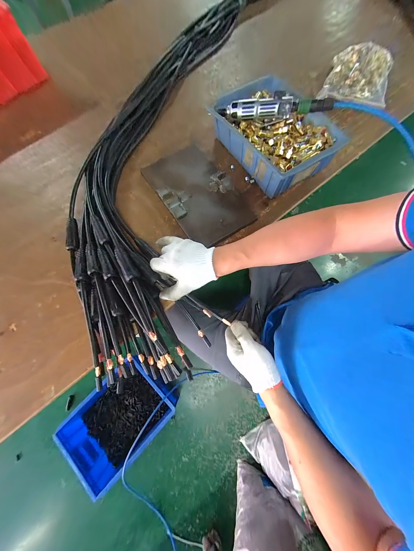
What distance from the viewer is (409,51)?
0.610m

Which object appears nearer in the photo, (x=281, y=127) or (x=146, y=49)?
(x=281, y=127)

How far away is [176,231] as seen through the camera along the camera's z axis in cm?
44.9

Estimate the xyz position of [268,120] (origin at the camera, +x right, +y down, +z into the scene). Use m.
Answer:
(0.157, -0.393, 0.450)

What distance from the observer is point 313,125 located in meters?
0.452

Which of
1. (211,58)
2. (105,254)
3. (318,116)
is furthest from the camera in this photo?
(211,58)

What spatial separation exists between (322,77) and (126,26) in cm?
68.5

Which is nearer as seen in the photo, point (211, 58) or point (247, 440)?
point (211, 58)

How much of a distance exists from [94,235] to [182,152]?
0.337 m

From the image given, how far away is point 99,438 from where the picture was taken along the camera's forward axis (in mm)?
933

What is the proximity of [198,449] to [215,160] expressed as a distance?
4.342 feet

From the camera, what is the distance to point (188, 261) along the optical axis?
353 mm

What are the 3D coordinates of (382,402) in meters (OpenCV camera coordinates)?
(0.174, 0.126, 0.176)

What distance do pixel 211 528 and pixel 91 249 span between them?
4.492ft

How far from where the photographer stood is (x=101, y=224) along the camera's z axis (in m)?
0.390

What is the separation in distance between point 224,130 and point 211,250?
13.40 inches

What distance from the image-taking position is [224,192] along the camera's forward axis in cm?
45.6

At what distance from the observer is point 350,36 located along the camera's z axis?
0.650 metres

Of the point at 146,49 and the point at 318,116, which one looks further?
the point at 146,49

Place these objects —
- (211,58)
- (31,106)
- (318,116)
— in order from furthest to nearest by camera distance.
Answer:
(211,58), (31,106), (318,116)

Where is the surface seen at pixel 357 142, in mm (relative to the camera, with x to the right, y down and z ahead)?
(442, -393, 522)

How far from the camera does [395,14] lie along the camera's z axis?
638 mm

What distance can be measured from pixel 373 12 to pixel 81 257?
1.278 m
